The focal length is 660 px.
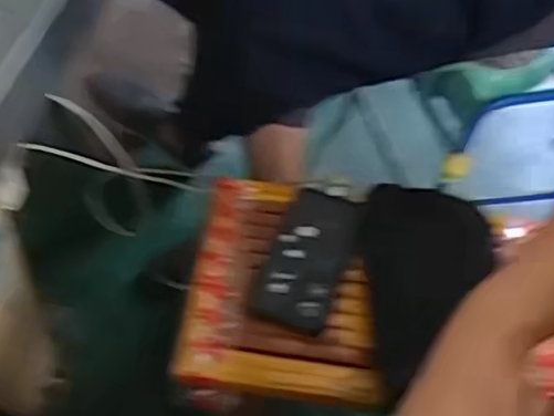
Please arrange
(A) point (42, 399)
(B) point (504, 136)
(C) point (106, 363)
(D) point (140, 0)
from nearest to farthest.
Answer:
(A) point (42, 399) < (C) point (106, 363) < (D) point (140, 0) < (B) point (504, 136)

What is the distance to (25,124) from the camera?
0.841m

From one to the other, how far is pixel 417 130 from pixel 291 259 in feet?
2.862

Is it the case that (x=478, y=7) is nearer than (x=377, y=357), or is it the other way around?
(x=377, y=357)

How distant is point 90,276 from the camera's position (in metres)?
1.188

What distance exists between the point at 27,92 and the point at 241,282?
1.279ft

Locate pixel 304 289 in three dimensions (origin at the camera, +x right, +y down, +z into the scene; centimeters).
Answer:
(2.6, 7.8, 63.0)

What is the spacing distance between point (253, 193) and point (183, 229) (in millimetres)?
462

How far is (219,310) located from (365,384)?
0.150 meters

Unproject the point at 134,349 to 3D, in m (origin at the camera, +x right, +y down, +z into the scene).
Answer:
(-0.276, 0.273, 1.261)

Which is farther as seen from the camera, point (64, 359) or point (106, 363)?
point (106, 363)

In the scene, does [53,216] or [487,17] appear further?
[53,216]

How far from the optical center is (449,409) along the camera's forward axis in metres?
0.390

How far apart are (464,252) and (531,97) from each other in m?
0.538

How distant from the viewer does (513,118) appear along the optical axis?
5.349ft

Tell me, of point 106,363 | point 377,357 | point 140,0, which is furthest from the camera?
point 140,0

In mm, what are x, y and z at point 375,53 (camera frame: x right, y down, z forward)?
(130, -204, 878)

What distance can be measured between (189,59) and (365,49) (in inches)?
30.36

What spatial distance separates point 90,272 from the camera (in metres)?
1.184

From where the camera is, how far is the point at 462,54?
89.8cm

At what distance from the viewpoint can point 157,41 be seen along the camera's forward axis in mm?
1549

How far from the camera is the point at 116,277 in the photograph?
119.8cm

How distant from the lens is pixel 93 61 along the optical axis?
1260 mm
